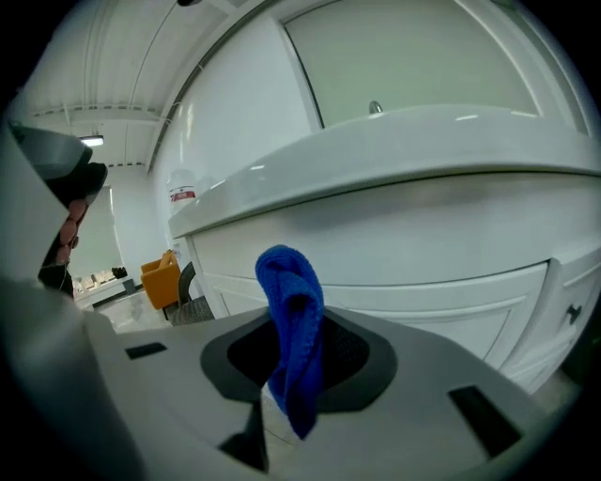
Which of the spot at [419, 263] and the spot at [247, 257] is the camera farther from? spot at [247, 257]
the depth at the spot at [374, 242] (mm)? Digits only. 133
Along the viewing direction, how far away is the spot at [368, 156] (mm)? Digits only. 100
